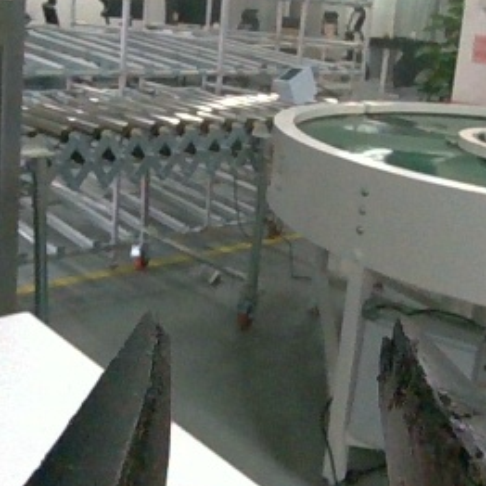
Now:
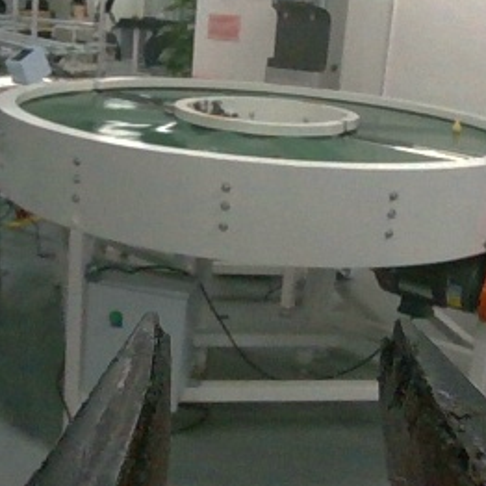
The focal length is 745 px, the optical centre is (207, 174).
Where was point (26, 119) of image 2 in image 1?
[308, 142]
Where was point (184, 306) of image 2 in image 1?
[472, 360]
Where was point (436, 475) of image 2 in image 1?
on the gripper
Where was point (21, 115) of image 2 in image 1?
[302, 138]
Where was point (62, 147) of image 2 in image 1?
[346, 174]
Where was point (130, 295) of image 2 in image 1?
hidden
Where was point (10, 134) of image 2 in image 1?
[289, 156]
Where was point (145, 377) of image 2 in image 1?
on the gripper
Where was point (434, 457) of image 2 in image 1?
on the gripper
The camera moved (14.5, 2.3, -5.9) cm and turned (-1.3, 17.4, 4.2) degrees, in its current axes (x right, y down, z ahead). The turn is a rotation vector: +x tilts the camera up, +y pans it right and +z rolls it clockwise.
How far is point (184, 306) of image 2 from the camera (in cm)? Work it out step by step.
In image 1: (472, 360)
Lens distortion: small
Without the rotation = (472, 360) rotated by (1.3, -17.4, -4.2) degrees = (246, 321)
Shift in x = 246 - 184 = 62 px
Pixels from centre = 246 - 207 = 39 px
Depth = (focal length * move right - pixels from centre * move ahead) / shift = (745 * 14.5 - 39 * (-5.9)) / 62 = (10802.5 - (-230.1)) / 62 = 11032.6 / 62 = 177.9 cm
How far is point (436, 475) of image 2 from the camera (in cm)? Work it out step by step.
In image 1: it moves with the camera, so can't triangulate
Estimated depth: about 7.7 cm
